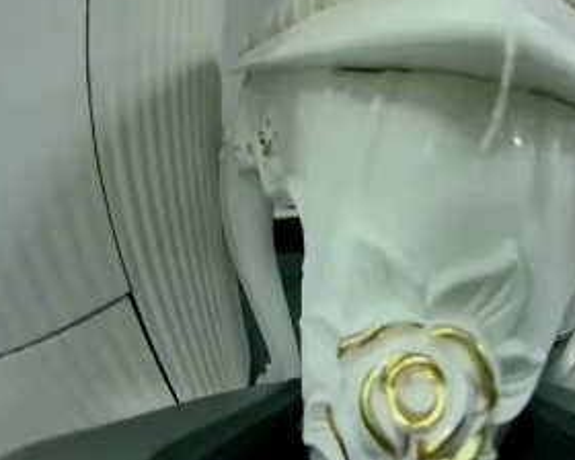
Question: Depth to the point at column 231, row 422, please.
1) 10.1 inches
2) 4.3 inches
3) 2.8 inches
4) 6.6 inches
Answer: 3) 2.8 inches

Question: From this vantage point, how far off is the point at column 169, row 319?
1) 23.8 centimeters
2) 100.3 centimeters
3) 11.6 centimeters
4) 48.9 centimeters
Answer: 1) 23.8 centimeters

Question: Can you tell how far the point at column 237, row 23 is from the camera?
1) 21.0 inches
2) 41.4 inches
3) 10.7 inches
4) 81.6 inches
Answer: 1) 21.0 inches

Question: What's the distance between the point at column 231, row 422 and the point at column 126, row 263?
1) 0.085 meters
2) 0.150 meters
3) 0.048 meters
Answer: 2) 0.150 meters

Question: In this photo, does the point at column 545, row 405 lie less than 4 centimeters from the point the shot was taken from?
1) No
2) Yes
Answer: 1) No

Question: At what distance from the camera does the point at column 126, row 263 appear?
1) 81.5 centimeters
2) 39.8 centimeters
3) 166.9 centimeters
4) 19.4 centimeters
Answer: 4) 19.4 centimeters

